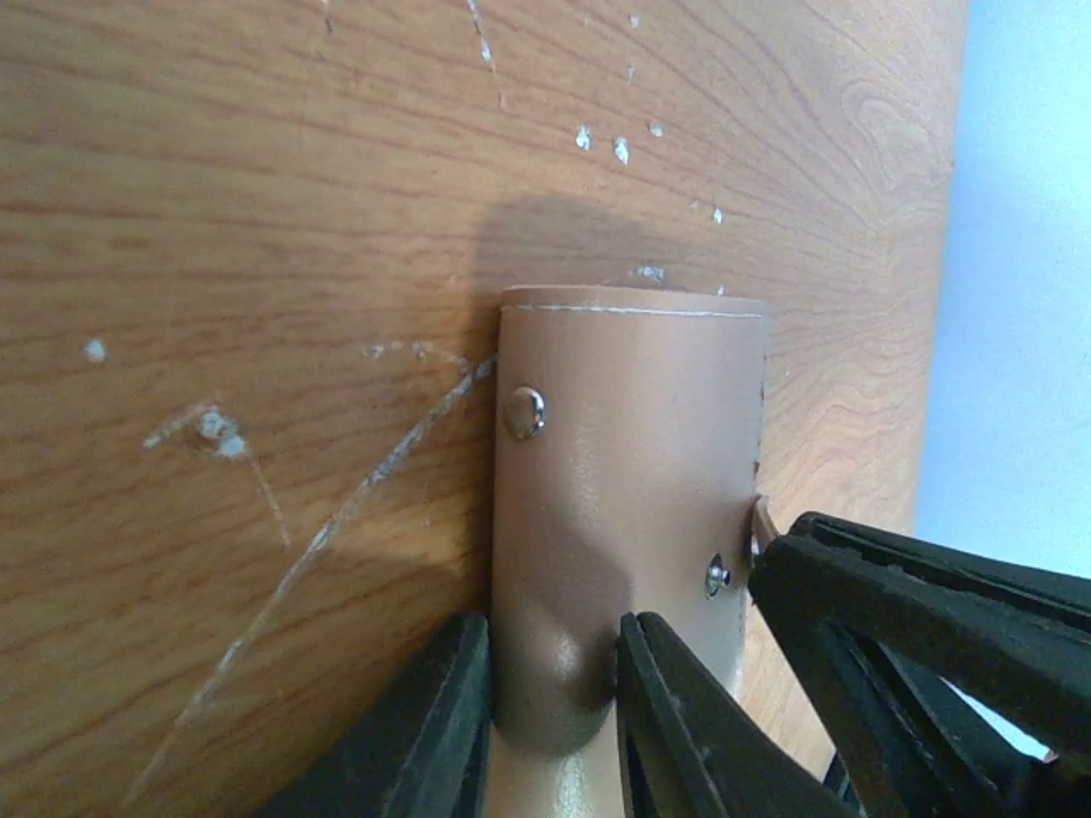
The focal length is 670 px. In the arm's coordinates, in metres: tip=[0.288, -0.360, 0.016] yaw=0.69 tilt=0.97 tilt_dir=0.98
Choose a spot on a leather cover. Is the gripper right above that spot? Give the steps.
Leather cover: at (631, 489)
Spot straight below the gripper: (549, 655)
Error right in the image ≈ 0.008 m
Error up in the image ≈ 0.025 m
Image right, in the arm's axes = (cos(yaw), sin(yaw)) = (cos(0.69), sin(0.69)) = (0.771, 0.637)
Image up, in the arm's axes = (-sin(yaw), cos(yaw)) = (-0.637, 0.771)
Move = error right · image right + error up · image up = 0.008 · (0.771, 0.637) + 0.025 · (-0.637, 0.771) = (-0.010, 0.024) m
Target = tip + move = (0.288, -0.360) + (-0.010, 0.024) = (0.278, -0.336) m
Distance to move = √((-0.010)² + 0.024²) = 0.026 m
Lined up (within 0.02 m)? 0.026 ≥ 0.02, so no
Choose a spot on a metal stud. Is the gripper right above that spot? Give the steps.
Metal stud: at (524, 408)
Spot straight below the gripper: (549, 655)
Error right in the image ≈ -0.004 m
Error up in the image ≈ 0.037 m
Image right, in the arm's axes = (cos(yaw), sin(yaw)) = (cos(0.69), sin(0.69)) = (0.771, 0.637)
Image up, in the arm's axes = (-sin(yaw), cos(yaw)) = (-0.637, 0.771)
Move = error right · image right + error up · image up = -0.004 · (0.771, 0.637) + 0.037 · (-0.637, 0.771) = (-0.027, 0.026) m
Target = tip + move = (0.288, -0.360) + (-0.027, 0.026) = (0.261, -0.334) m
Distance to move = √((-0.027)² + 0.026²) = 0.037 m
Lined up (within 0.02 m)? 0.037 ≥ 0.02, so no
